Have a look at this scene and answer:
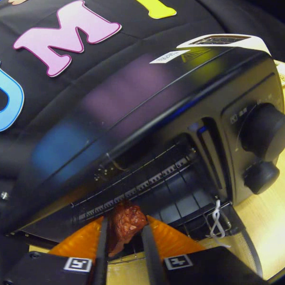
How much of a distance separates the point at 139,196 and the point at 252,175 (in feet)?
0.581

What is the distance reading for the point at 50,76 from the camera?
456 millimetres

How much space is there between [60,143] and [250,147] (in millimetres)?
152

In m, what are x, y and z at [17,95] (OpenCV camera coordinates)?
(-0.480, -0.230, 0.440)

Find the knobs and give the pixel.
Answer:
(265, 132)

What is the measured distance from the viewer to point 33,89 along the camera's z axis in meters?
0.458

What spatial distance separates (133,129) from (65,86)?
55.9 centimetres

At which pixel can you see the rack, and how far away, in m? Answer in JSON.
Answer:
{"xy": [155, 182], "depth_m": 0.237}

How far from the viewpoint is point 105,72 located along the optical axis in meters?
0.510

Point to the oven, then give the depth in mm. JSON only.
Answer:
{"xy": [146, 115], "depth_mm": 73}

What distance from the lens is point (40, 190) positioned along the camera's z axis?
0.295 feet

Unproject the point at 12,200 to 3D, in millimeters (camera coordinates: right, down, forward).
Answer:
(-161, 81, 131)

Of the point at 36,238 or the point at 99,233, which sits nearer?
the point at 99,233

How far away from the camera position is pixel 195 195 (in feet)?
0.614

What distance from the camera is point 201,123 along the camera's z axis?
0.074 meters

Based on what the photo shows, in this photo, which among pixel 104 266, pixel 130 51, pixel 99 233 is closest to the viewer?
pixel 104 266

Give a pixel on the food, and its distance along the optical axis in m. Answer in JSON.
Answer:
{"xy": [125, 222], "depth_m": 0.109}

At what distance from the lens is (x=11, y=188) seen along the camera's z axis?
0.597m

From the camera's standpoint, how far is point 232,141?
81 mm

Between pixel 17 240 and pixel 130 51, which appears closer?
pixel 17 240

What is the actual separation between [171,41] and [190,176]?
600 millimetres
